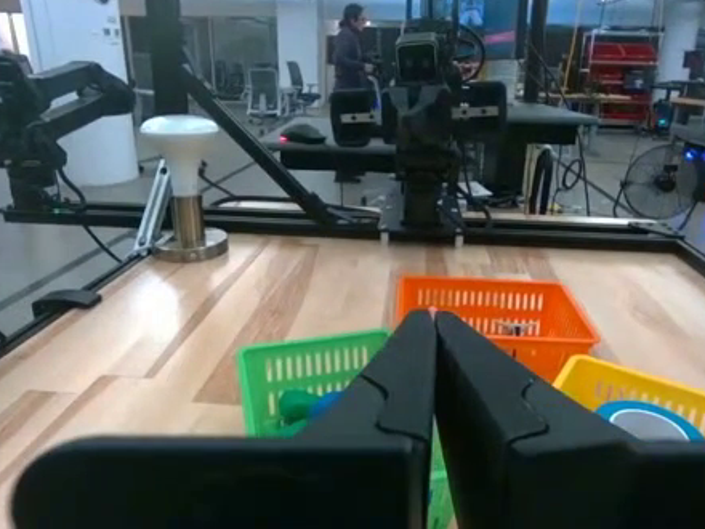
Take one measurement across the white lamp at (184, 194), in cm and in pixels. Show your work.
Physical span ≈ 18.0 cm
Edge pixels: (178, 116), (190, 260)
Span in pixels = √((190 - 178)² + (260 - 116)²) = 144 px
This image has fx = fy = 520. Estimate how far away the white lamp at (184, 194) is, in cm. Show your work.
Depth = focal length × physical span / span in pixels = 520 × 18.0 / 144 = 65.0 cm
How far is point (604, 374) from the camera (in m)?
0.349
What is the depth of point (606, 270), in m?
0.673
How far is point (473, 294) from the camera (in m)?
0.486
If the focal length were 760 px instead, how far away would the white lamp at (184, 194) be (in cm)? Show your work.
Depth = focal length × physical span / span in pixels = 760 × 18.0 / 144 = 95.0 cm
